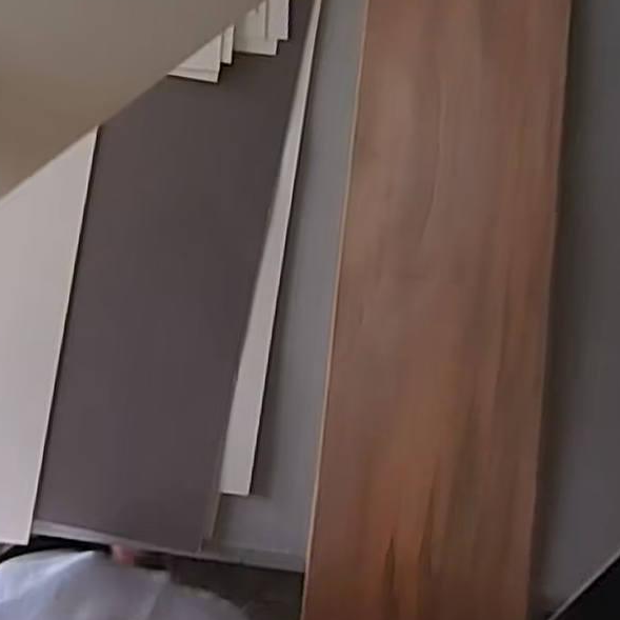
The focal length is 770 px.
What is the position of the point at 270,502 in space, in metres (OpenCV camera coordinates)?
(-0.038, 0.170, 0.703)

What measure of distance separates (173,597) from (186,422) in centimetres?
14.2

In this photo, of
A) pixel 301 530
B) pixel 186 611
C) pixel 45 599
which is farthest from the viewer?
pixel 301 530

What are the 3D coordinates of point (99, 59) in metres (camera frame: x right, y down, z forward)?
(-0.165, -0.197, 0.572)

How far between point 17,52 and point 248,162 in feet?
0.769

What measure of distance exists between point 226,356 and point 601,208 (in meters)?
0.389

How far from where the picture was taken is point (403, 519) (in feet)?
2.370

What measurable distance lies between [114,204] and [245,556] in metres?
0.335

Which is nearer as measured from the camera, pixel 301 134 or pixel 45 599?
pixel 45 599

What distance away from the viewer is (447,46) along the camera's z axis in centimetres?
73.3

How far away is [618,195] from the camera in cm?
75.9

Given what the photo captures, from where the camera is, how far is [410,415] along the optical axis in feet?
2.375

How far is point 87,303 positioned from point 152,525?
203 mm

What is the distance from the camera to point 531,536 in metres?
0.747

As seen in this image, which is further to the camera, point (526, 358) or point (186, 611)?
point (526, 358)

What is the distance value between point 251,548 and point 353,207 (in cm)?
32.1

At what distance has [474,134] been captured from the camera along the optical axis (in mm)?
735

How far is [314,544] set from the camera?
71.2 centimetres

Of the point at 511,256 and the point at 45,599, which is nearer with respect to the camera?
the point at 45,599

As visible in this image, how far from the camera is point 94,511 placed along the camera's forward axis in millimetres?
677

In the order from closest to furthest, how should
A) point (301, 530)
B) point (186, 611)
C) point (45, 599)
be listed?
point (45, 599) → point (186, 611) → point (301, 530)

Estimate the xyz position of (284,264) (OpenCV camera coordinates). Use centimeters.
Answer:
(-2.5, -4.3, 71.3)

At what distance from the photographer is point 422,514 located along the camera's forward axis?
2.382ft
